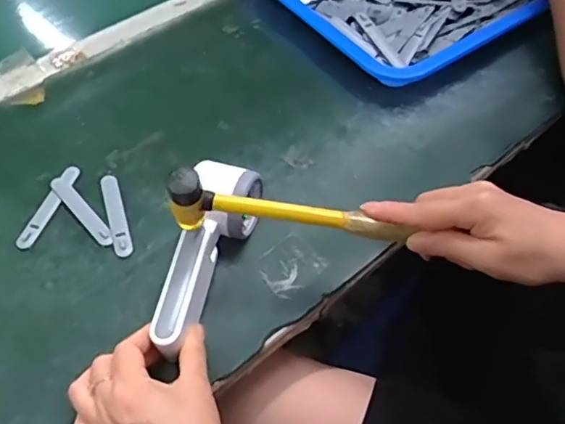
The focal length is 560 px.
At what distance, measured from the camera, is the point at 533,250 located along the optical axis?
1.177 feet

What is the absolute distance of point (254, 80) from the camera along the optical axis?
1.994 feet

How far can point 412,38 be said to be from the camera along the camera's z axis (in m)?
0.629

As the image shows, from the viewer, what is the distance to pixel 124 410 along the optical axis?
0.347 metres

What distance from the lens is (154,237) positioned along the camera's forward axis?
0.493 metres

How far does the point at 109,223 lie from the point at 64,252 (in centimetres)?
4.6

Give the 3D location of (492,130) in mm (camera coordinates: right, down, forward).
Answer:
(210, -82, 558)

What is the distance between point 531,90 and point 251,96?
29.7 centimetres

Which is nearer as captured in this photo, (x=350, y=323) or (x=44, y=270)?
(x=44, y=270)

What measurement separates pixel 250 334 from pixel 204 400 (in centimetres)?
7.3

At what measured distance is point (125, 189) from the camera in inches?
20.58

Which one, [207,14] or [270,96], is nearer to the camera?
[270,96]

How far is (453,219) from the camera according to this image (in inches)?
14.66

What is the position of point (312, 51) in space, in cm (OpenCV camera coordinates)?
(3.5, -18.7, 64.7)

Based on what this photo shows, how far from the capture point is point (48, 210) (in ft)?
1.668

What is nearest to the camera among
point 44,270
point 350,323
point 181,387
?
point 181,387

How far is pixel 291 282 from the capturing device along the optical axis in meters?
0.459

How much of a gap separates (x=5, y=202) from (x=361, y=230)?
13.26 inches

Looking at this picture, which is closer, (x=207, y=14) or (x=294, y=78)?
(x=294, y=78)

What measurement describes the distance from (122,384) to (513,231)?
26.8cm

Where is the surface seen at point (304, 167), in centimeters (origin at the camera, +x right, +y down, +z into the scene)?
(2.2, -4.3, 54.2)

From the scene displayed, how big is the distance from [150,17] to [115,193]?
27.5 centimetres

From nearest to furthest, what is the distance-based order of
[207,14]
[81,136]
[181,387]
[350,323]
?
[181,387] → [81,136] → [207,14] → [350,323]
